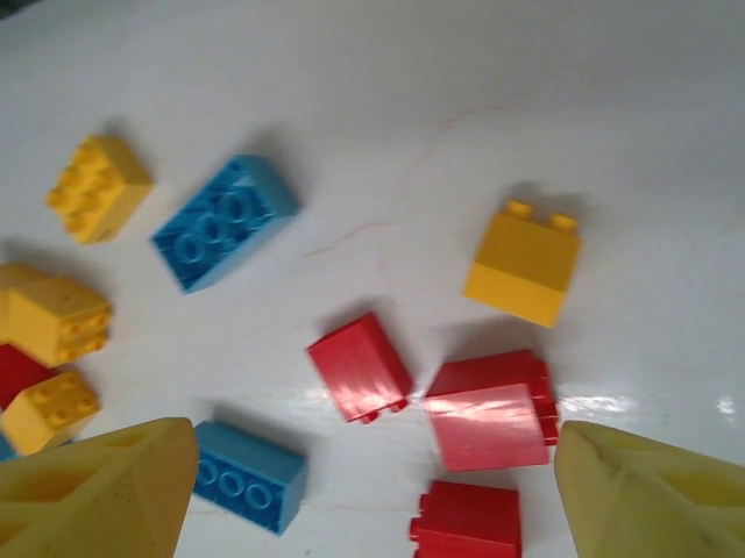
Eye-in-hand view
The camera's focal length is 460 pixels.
Question: Answer false or true: in the wrist camera view, the gripper is to the right of the blue lego at column 241, row 208. Format: JSON
Answer: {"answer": "true"}

Question: To move the red lego at column 490, row 406 toward the middle of the image, do I slide it left or right? Format: JSON
Answer: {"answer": "left"}

Question: If a strip of tape covers one side edge of the picture far enough to hide the yellow-orange lego at column 526, row 258 but not the blue lego at column 241, row 208, which edge is it on: left or right? Format: JSON
Answer: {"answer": "right"}

Question: In a left-to-right mirrored copy of this picture, which half holds the red lego at column 490, row 406: right or left? Format: JSON
Answer: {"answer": "left"}

